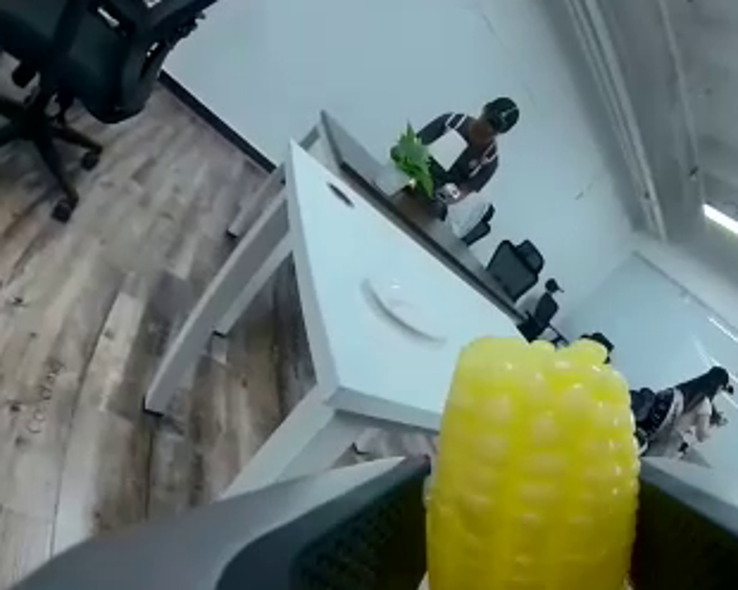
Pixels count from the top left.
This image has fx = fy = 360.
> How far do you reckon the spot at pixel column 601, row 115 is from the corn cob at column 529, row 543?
4.57 m.
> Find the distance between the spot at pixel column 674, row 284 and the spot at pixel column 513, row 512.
5.00 m.
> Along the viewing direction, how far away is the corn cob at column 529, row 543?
0.06 m.
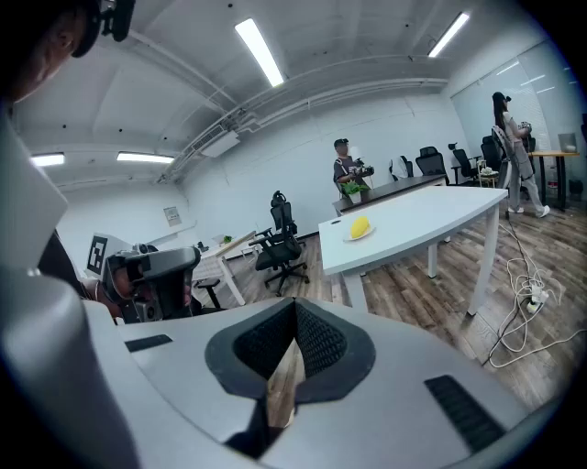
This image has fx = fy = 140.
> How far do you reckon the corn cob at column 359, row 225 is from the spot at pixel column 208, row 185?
4.52 m.
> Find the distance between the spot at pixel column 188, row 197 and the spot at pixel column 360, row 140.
5.38 m.
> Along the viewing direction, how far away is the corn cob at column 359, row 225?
0.51 m.
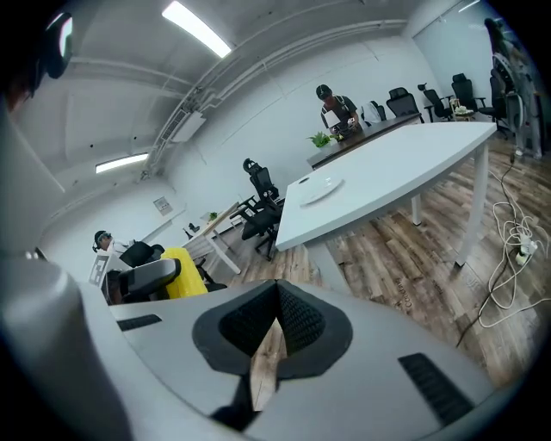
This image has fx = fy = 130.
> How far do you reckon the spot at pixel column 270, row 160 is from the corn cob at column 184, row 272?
3.21 m.
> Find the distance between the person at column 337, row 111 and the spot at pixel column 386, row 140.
1.36 m.
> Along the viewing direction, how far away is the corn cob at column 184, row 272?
0.14 m.
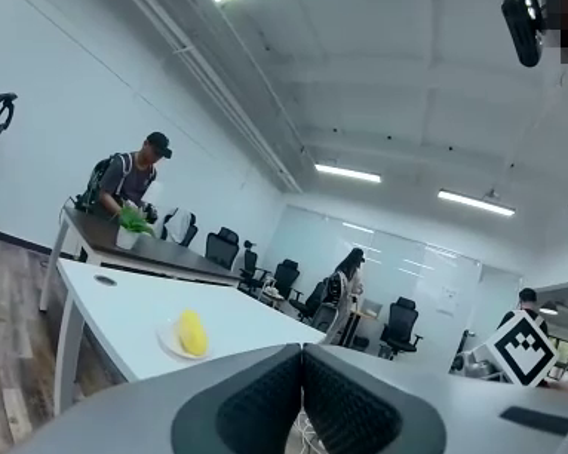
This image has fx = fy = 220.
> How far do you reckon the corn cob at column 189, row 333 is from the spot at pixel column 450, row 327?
4.43 m.
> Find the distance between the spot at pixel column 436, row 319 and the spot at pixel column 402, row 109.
3.63 m.
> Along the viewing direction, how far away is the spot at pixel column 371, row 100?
3.15 m.
